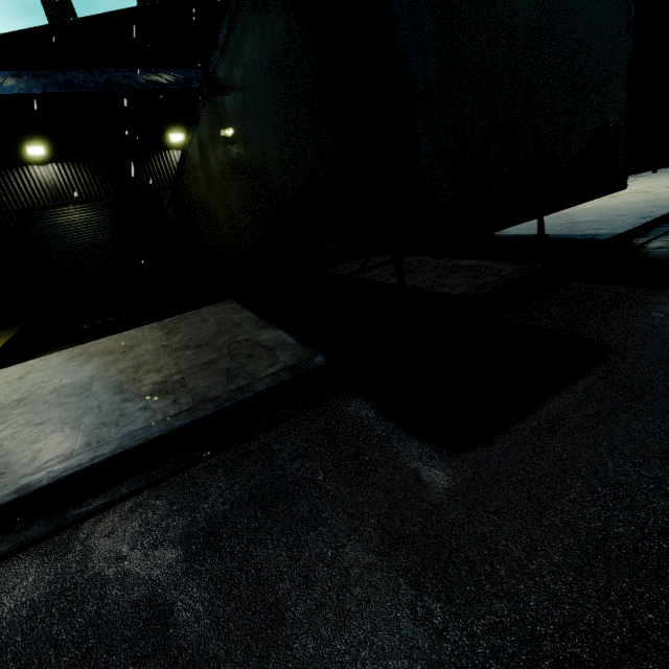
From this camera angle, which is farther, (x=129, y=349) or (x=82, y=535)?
(x=129, y=349)

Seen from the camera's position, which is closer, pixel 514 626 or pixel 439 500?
pixel 514 626

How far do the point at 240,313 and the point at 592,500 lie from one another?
6.62 m

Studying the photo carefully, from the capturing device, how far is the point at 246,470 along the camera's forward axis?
10.6ft

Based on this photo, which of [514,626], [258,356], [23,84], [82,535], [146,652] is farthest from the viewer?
[23,84]

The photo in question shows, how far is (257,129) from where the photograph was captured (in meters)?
4.02

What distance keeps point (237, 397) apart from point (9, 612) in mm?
2311

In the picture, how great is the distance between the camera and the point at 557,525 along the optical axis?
221 cm

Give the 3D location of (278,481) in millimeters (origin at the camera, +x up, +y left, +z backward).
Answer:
(-1327, 505, -3023)

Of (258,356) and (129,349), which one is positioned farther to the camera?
(129,349)

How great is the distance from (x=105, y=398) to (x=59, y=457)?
4.01ft

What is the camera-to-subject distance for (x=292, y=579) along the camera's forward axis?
87.0 inches

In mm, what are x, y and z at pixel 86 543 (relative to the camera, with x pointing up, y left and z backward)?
(-1741, 2073, -2793)

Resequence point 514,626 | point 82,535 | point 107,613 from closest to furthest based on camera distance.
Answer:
point 514,626 → point 107,613 → point 82,535

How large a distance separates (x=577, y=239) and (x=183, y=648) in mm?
9719

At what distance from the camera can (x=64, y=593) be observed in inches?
95.3

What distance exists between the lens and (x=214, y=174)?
6.31m

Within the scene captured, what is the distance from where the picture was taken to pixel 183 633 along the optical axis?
2035mm

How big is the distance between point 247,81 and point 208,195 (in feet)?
13.0

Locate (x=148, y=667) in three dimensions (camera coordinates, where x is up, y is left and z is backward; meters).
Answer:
(-1.90, 1.06, -1.91)

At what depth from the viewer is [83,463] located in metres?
3.33

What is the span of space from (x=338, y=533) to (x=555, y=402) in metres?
2.44

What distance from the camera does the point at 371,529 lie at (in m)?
2.43
